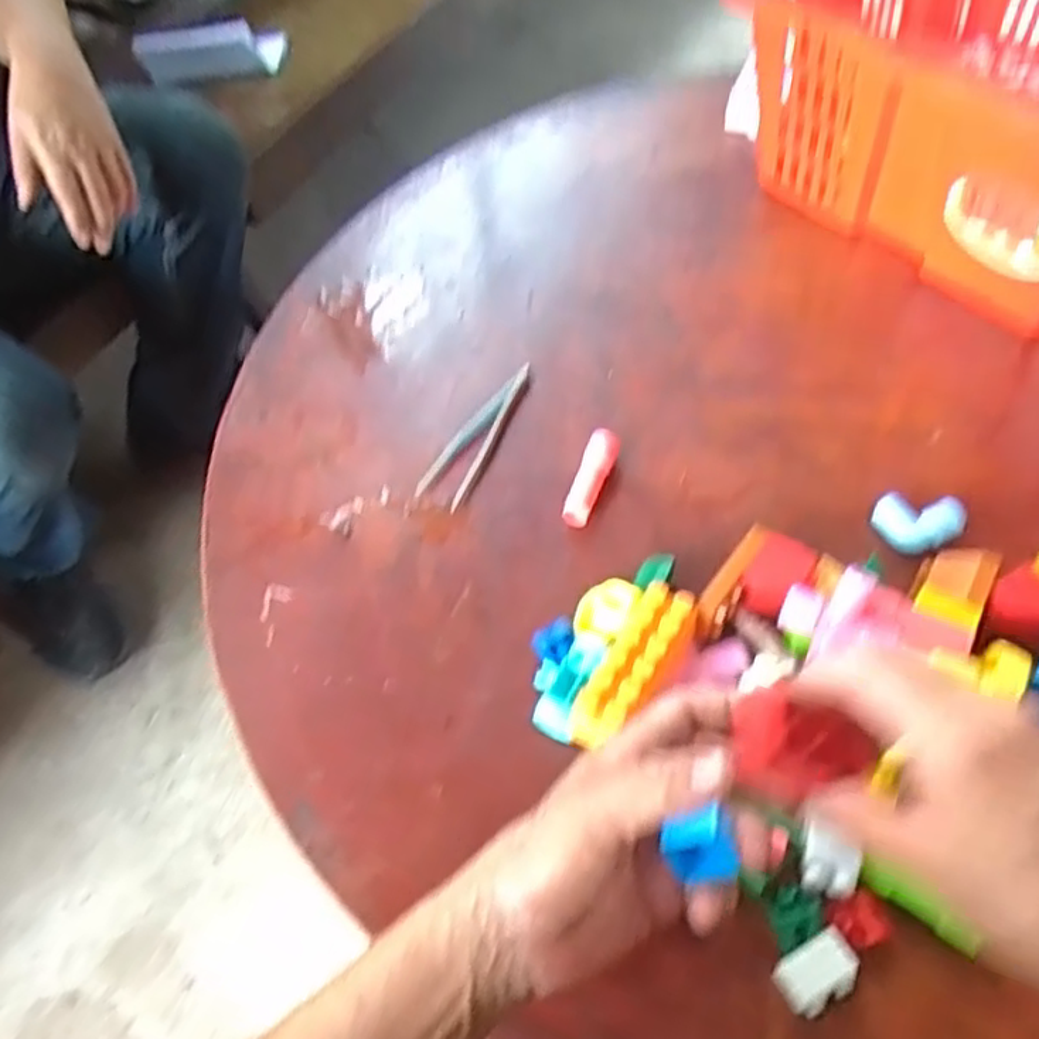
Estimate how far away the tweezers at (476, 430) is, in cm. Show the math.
Opposite edges: (529, 362), (415, 499)
Actual size parallel to the image plane ≈ 11.6 cm
Size in pixels = sqrt((529 - 415)^2 + (499 - 362)^2) = 178 px
Focal length ≈ 870 px
Depth = focal length * actual size / size in pixels = 870 * 11.6 / 178 = 56.7 cm
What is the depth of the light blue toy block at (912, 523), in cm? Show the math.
Opposite edges: (869, 521), (964, 529)
Actual size parallel to the image plane ≈ 5.4 cm
Size in pixels = sqrt((964 - 869)^2 + (529 - 521)^2) = 95 px
Depth = focal length * actual size / size in pixels = 870 * 5.4 / 95 = 49.5 cm
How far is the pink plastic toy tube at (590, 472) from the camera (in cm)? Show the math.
Opposite edges: (611, 430), (566, 525)
Actual size parallel to the image plane ≈ 6.5 cm
Size in pixels = sqrt((611 - 566)^2 + (525 - 430)^2) = 105 px
Depth = focal length * actual size / size in pixels = 870 * 6.5 / 105 = 53.9 cm
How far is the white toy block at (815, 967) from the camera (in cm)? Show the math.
Opposite edges: (783, 998), (854, 951)
Actual size parallel to the image plane ≈ 3.7 cm
Size in pixels = sqrt((854 - 783)^2 + (998 - 951)^2) = 85 px
Depth = focal length * actual size / size in pixels = 870 * 3.7 / 85 = 37.9 cm
